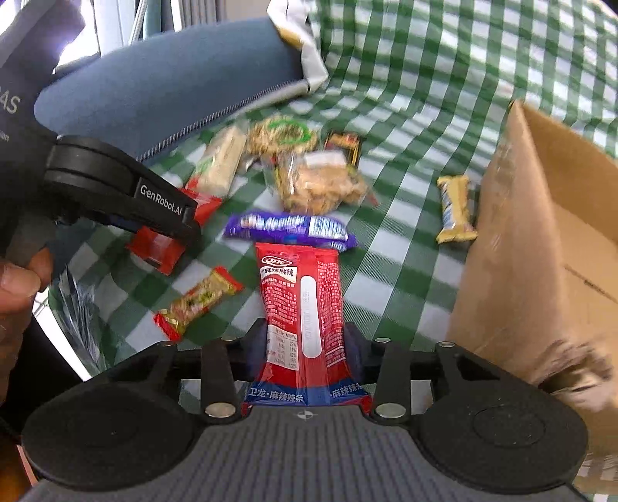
Operator: I'd like the distance from the camera to the surface at (506, 379).
[1] 6 centimetres [2] 24 centimetres [3] 12 centimetres
Robot: [1] 6 centimetres
Operator: How far are the surface at (506, 379) and the surface at (285, 185) from each other?
[1] 24 centimetres [2] 7 centimetres [3] 13 centimetres
Robot: [1] 24 centimetres
Operator: How do the surface at (374, 172) and the surface at (202, 294) compare, which is closer to the camera?
[1] the surface at (374, 172) [2] the surface at (202, 294)
Robot: [2] the surface at (202, 294)
Operator: What distance is the surface at (285, 185) from the camera at?
[1] 11 centimetres [2] 27 centimetres [3] 17 centimetres
Robot: [2] 27 centimetres
Operator: please estimate depth for the surface at (538, 250)
[1] 18 centimetres [2] 10 centimetres [3] 5 centimetres [4] 3 centimetres
Robot: [2] 10 centimetres
Operator: Quick one: depth of the surface at (314, 175)?
[1] 27 centimetres [2] 13 centimetres
Robot: [1] 27 centimetres
Operator: How far away from the viewer does the surface at (73, 311) sit?
[1] 33 centimetres [2] 20 centimetres
Robot: [2] 20 centimetres
